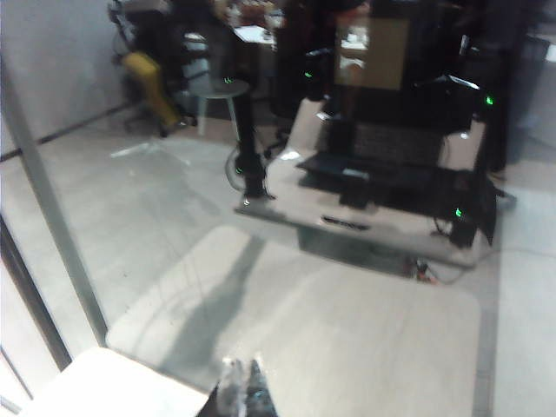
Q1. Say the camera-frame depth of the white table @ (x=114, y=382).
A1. 0.747 m.

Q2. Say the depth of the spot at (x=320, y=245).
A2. 1.092 m.

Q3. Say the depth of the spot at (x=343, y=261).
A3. 1.038 m.

